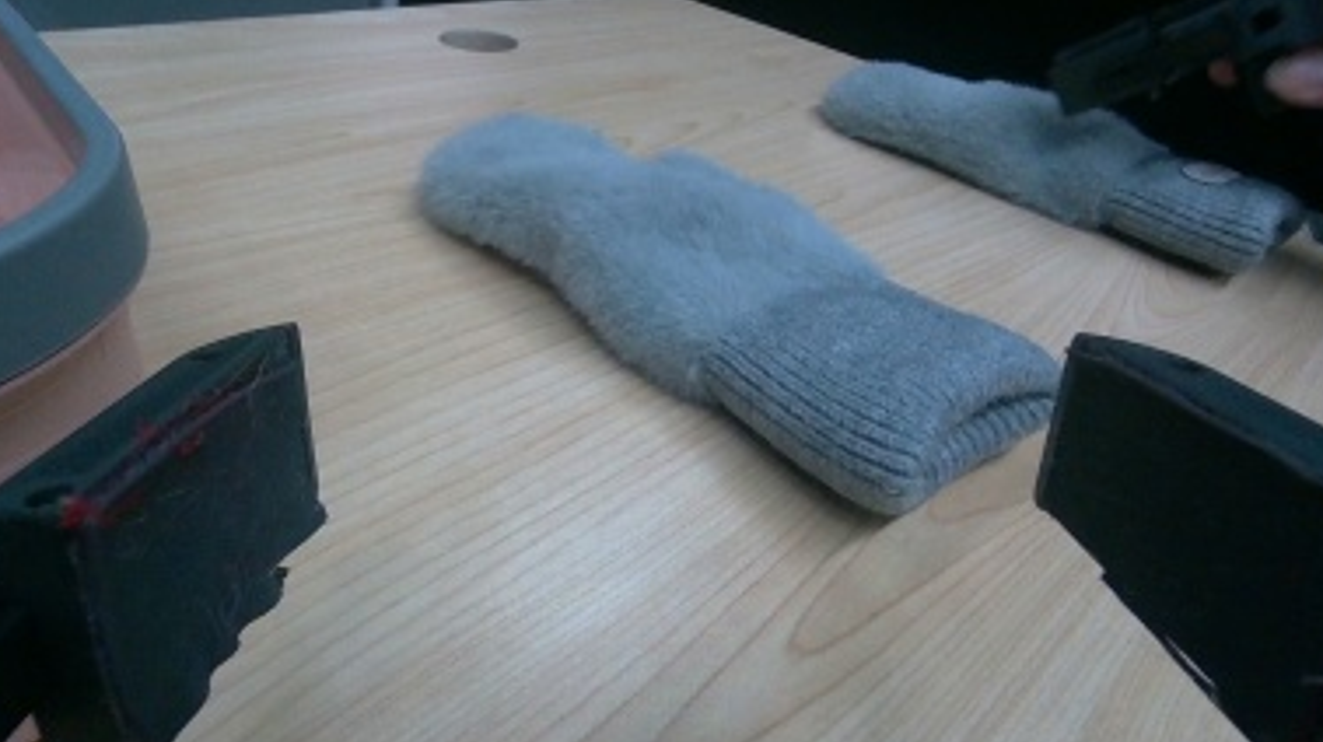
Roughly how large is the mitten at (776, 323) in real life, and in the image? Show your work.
Actual span ~ 21.1 cm
Opposite edges: (460, 133), (994, 454)
Span in the image = sqrt((994 - 460)**2 + (454 - 133)**2) = 623 px
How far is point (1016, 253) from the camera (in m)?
0.322
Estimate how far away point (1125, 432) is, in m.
0.080
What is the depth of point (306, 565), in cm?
15.8
